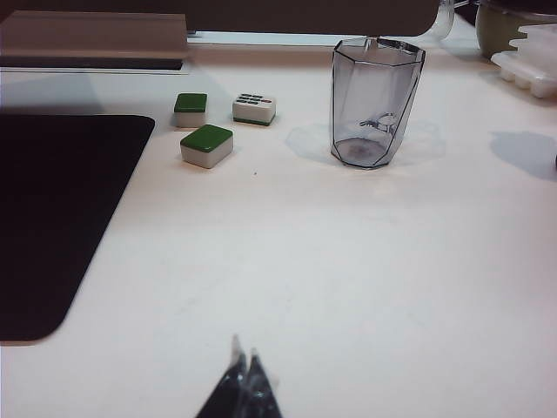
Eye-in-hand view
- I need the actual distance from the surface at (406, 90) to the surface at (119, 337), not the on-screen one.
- 28.5 centimetres.
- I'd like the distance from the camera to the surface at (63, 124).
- 42.6 centimetres.
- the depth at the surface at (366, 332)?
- 23.9 centimetres.
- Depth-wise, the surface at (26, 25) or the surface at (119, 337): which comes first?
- The surface at (119, 337).
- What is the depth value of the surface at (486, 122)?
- 48.3 centimetres.
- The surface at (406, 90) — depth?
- 33.7 centimetres.
